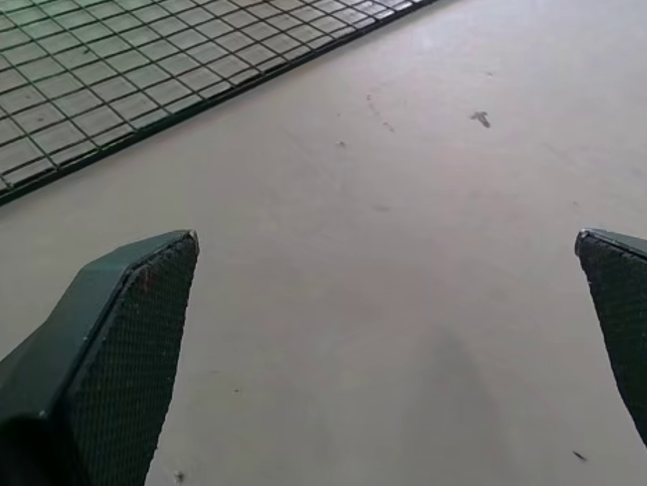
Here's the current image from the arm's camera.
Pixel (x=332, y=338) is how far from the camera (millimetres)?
Its depth is about 122 millimetres.
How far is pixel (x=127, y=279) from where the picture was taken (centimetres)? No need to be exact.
Roughly 8 centimetres from the viewpoint.
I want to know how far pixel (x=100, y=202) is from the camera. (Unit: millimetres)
Pixel (x=100, y=202) sits about 141 millimetres away.
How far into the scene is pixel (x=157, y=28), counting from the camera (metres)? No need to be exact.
Maybe 0.19 metres.
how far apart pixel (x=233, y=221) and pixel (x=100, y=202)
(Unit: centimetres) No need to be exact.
I get 3 centimetres.
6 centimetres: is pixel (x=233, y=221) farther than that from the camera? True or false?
true
